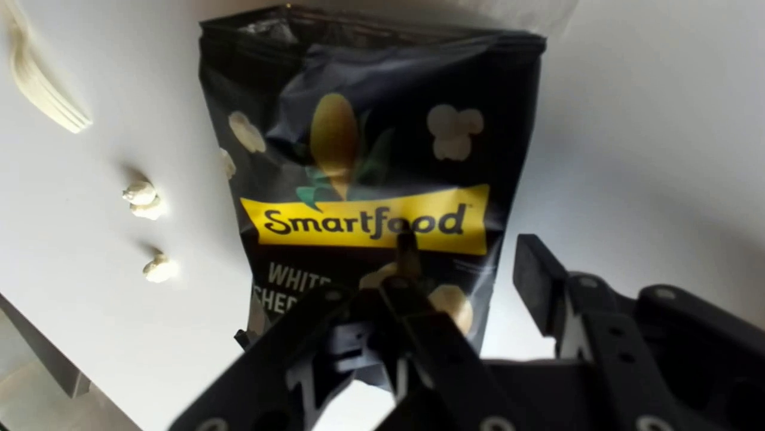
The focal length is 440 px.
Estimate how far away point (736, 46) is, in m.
0.123
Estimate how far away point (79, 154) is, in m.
0.283
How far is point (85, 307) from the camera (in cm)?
38.4
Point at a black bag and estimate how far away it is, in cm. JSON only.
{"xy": [358, 137], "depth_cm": 14.1}
